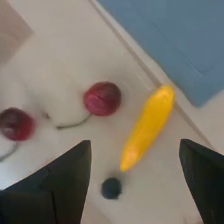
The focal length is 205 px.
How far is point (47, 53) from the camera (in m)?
0.142
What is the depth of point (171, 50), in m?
0.131
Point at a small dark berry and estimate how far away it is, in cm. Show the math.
Position in the image: (111, 187)
Edges: (101, 188), (121, 188)
Span in the image = 121 - 101 = 20 px
Physical span ~ 1.5 cm
Distance from the camera = focal length * physical span / span in the image = 205 * 1.5 / 20 = 15.4 cm
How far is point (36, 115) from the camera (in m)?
0.149
